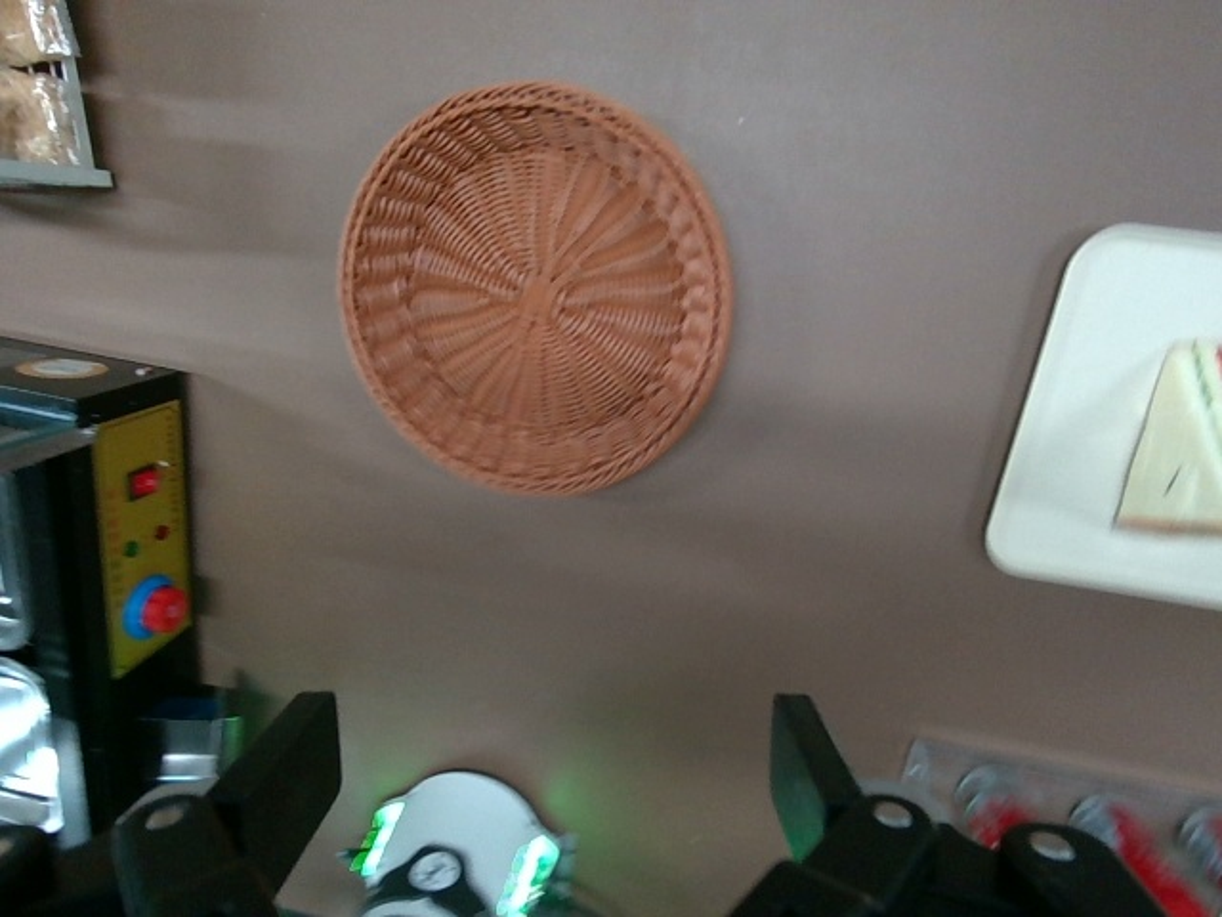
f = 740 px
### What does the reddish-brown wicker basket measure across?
292 mm

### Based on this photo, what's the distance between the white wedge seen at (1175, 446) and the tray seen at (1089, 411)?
68 mm

